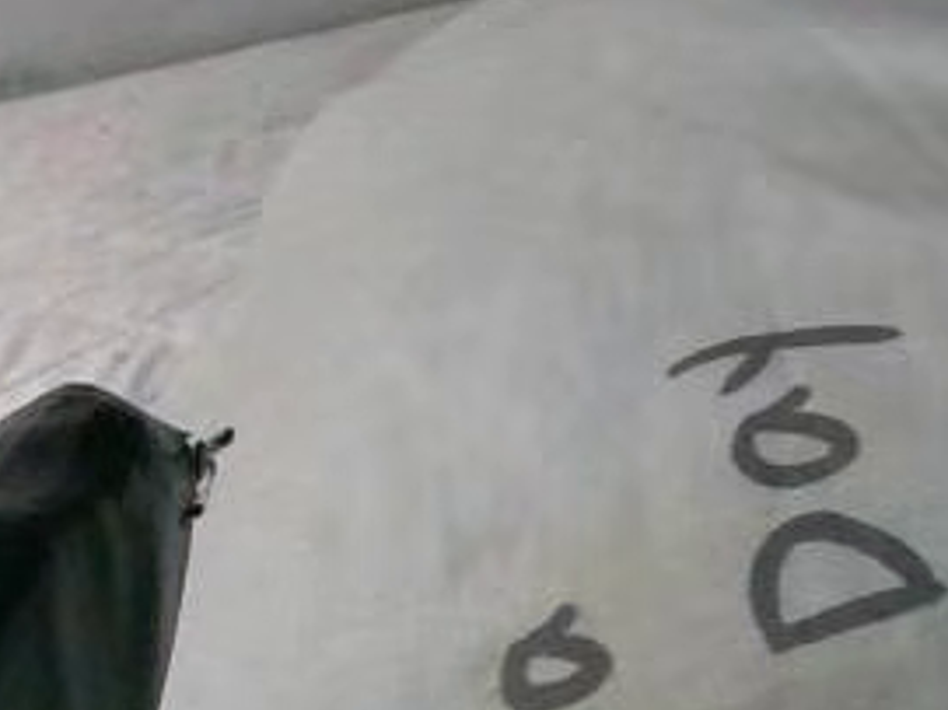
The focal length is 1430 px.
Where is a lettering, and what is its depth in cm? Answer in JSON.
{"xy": [771, 599], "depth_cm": 18.2}
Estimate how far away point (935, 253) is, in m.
0.225
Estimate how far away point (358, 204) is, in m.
0.303
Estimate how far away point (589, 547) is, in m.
0.206
